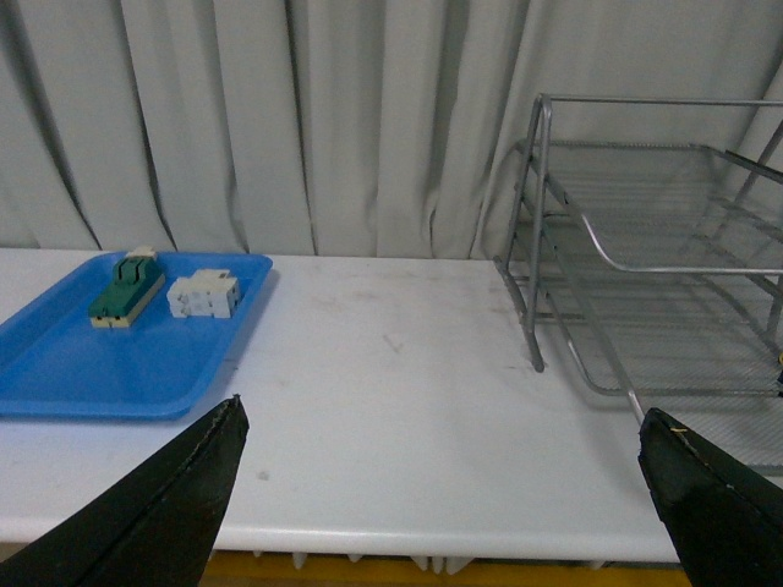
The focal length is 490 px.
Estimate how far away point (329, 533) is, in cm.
36.6
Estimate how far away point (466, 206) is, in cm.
70.8
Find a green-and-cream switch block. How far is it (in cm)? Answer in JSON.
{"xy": [126, 291], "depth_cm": 61.9}
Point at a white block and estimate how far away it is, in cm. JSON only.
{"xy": [202, 295], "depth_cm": 60.9}
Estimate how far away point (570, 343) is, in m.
0.539
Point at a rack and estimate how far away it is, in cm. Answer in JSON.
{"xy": [535, 232], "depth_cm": 54.5}
